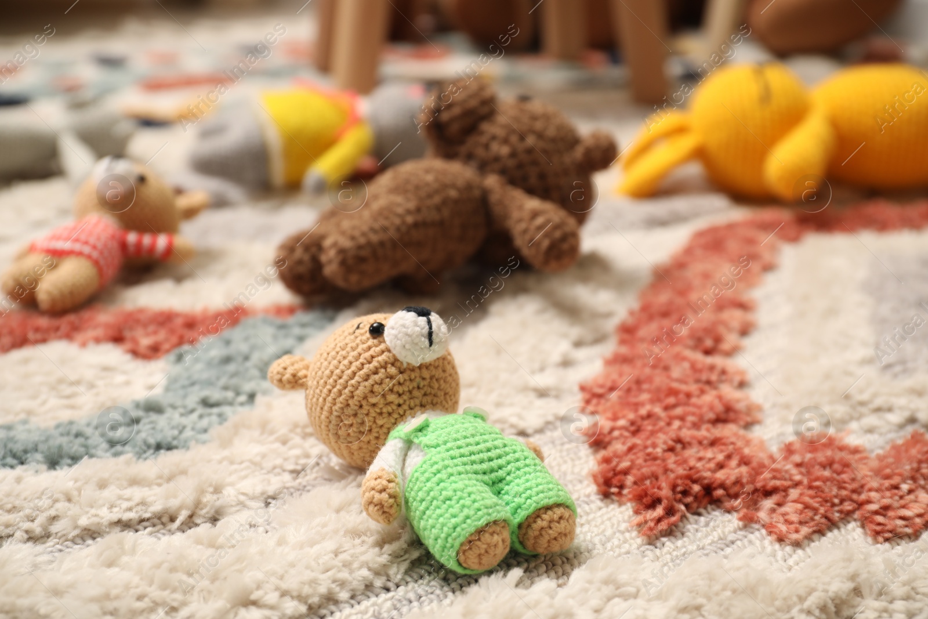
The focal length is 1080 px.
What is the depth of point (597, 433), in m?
0.513
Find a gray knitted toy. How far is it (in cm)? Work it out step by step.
Position in the image: (301, 139)
Opposite edges: (174, 176), (420, 109)
Size in pixels = sqrt((420 - 174)**2 + (176 - 109)**2) = 255 px
Actual size ~ 17.3 cm
Depth = focal length * actual size / size in pixels = 1080 * 17.3 / 255 = 73.3 cm
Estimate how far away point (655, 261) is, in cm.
66.3
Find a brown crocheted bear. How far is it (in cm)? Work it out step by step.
Position in the image: (459, 198)
Opposite edges: (281, 275), (610, 136)
Size in pixels = sqrt((610 - 281)**2 + (275 - 136)**2) = 357 px
Actual size ~ 20.0 cm
Depth = focal length * actual size / size in pixels = 1080 * 20.0 / 357 = 60.5 cm
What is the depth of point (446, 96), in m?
0.625
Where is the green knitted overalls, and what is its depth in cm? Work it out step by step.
Position in the image: (471, 484)
Opposite edges: (408, 478), (570, 496)
Size in pixels = sqrt((570 - 408)**2 + (496 - 478)**2) = 163 px
Actual size ~ 6.6 cm
Depth = focal length * actual size / size in pixels = 1080 * 6.6 / 163 = 43.7 cm
